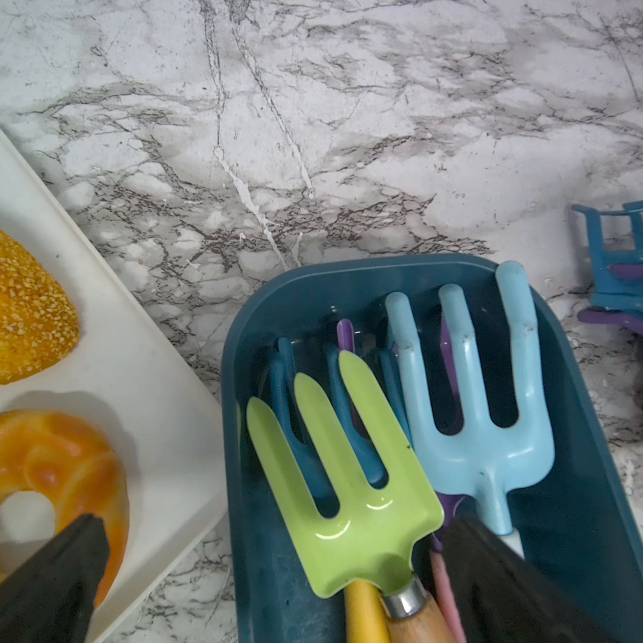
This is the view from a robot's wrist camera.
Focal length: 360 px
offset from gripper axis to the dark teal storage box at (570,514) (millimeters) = right: 137, down: 57
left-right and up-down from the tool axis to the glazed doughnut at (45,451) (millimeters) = left: 108, down: 40
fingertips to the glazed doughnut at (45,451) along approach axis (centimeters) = 6.7
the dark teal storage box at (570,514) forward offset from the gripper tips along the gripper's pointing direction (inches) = 1.9
